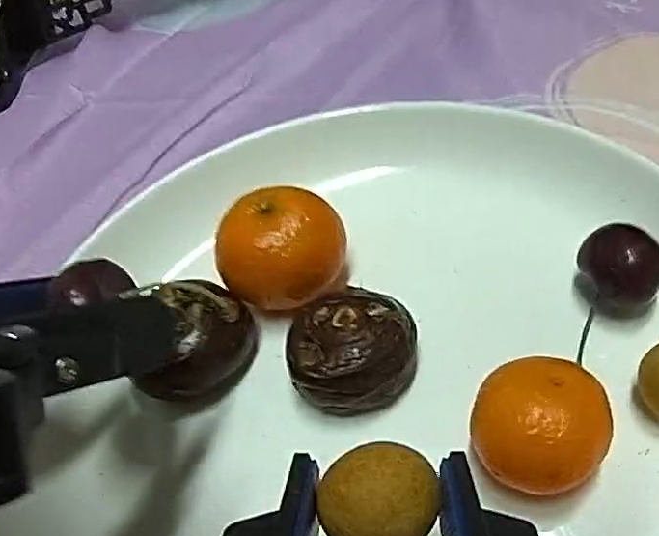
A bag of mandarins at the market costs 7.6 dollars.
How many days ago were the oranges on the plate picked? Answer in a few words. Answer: Can't tell from the photo
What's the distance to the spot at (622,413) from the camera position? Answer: Roughly 15.8 cm from the viewpoint.
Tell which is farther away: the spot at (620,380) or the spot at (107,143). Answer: The spot at (107,143), by depth.
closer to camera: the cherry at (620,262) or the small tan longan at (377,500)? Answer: That's the small tan longan.
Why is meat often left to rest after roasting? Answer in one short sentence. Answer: Resting helps the meat keep its juices when it is cut.
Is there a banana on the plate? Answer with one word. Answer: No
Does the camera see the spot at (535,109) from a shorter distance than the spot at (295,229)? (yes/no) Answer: no
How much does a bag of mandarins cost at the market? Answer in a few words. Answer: 7.6 dollars
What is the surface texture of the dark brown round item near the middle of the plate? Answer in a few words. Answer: Wrinkled and ridged
